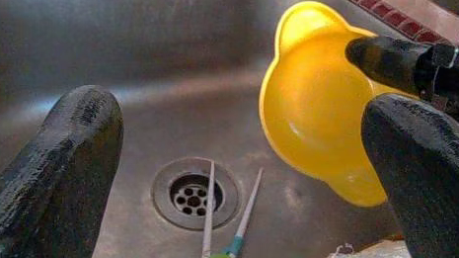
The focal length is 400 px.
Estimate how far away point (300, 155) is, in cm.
28.6
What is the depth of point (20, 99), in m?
0.39
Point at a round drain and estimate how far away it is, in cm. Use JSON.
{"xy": [182, 184], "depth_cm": 41.0}
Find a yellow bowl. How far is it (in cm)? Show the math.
Pixel: (315, 95)
Endpoints: (320, 179), (333, 11)
Span in the image = sqrt((333 - 320)^2 + (179 - 11)^2) = 169 px
True span: about 11.7 cm
Depth = focal length * true span / span in the image = 400 * 11.7 / 169 = 27.7 cm
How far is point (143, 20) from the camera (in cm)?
41.0
